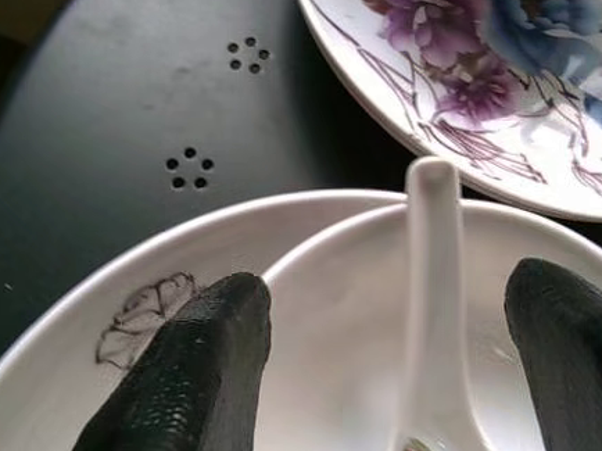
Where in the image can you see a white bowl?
(343, 336)

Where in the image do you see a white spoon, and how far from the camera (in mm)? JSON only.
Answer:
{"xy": [433, 393], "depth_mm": 145}

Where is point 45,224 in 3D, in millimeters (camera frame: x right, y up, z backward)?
(-83, 0, -189)

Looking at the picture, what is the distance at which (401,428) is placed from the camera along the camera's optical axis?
0.480 feet

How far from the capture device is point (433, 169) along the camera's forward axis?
12.5 centimetres

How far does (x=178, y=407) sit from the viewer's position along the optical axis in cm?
6.3

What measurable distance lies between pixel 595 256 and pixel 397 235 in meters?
0.057

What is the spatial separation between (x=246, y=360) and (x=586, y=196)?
161 mm

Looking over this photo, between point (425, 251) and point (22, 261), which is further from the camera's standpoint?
point (22, 261)

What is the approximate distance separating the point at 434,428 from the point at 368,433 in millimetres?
18

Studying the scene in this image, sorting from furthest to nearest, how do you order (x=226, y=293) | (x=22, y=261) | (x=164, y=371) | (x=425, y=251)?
1. (x=22, y=261)
2. (x=425, y=251)
3. (x=226, y=293)
4. (x=164, y=371)

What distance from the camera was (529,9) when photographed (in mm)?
229

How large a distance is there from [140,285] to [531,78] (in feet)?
0.551

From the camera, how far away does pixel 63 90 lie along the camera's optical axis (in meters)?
0.208

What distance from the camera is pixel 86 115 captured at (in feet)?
0.672

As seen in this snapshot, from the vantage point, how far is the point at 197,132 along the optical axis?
0.664 feet

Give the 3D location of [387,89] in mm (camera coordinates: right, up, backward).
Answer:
(32, 50, -205)

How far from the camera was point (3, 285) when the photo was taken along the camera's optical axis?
0.180 m

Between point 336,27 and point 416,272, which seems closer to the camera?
point 416,272
